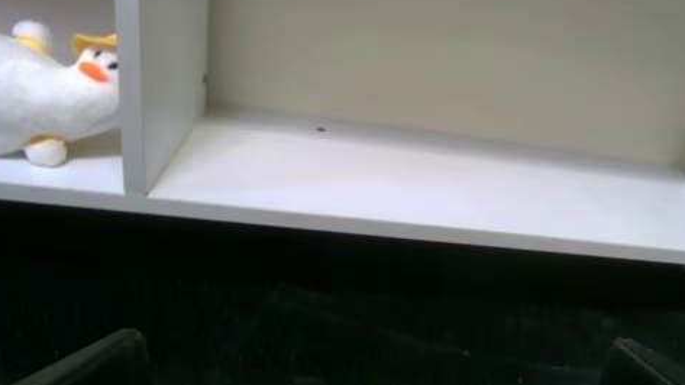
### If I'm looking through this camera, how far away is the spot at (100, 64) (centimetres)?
It's about 30.4 centimetres away.

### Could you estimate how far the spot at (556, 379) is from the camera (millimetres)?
Depth: 327 millimetres.

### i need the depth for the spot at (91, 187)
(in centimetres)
Estimated at 29.7 centimetres.

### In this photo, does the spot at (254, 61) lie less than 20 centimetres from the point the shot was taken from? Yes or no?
No.

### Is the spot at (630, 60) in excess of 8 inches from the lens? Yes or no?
Yes.

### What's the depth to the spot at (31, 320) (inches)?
Maybe 12.8 inches.

